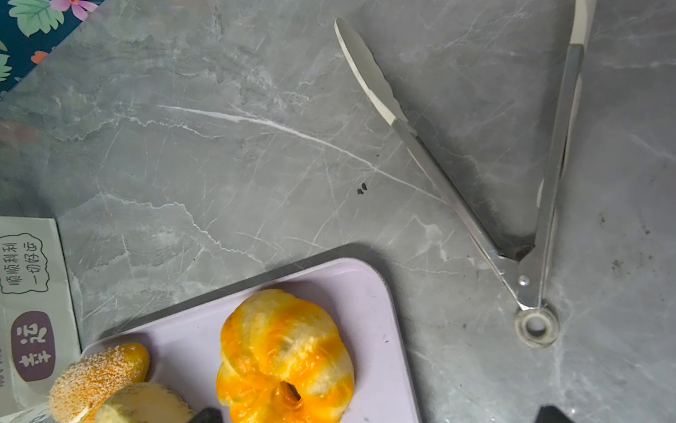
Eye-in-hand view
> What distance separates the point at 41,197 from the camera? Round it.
Depth: 0.50 m.
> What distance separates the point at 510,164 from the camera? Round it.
Depth: 0.20 m.
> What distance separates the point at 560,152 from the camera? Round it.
Depth: 0.18 m.
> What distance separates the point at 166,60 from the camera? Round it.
Depth: 0.39 m.
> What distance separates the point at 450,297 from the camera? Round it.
Depth: 0.21 m.
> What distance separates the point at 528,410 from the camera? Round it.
Depth: 0.18 m.
